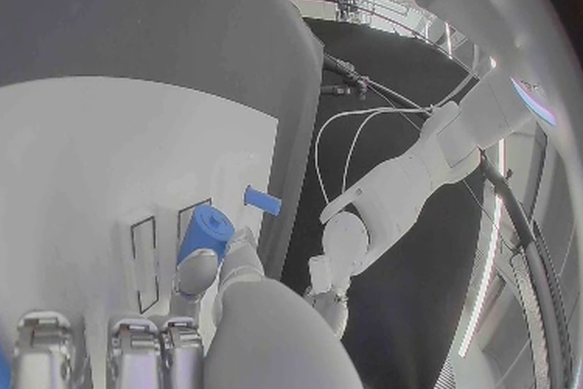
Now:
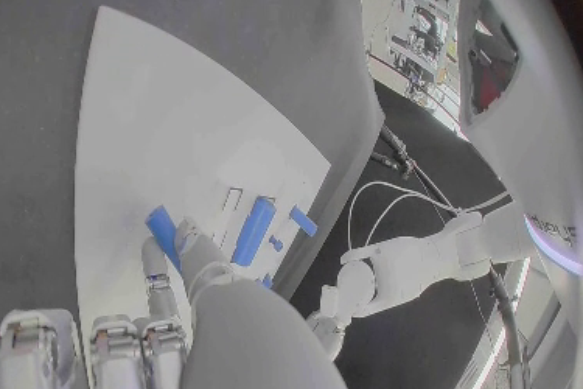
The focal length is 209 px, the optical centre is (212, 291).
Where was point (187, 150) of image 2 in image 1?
[52, 221]
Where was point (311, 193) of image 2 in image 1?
[265, 164]
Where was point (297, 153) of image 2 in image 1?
[228, 127]
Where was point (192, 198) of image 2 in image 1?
[91, 270]
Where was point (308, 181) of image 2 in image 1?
[256, 152]
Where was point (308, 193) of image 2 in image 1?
[260, 165]
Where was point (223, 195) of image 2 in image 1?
[136, 237]
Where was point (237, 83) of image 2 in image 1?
[90, 88]
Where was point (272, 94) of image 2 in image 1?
[158, 71]
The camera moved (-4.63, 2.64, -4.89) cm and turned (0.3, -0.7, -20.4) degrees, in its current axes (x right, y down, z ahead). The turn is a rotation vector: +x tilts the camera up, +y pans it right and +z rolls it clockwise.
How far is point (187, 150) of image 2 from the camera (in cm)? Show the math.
Match in image 1: (52, 221)
Lens distortion: too large to triangulate
Estimated depth ≈ 13.4 cm
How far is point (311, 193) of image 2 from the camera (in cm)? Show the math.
Match in image 1: (265, 164)
Lens distortion: too large to triangulate
Estimated depth ≈ 33.9 cm
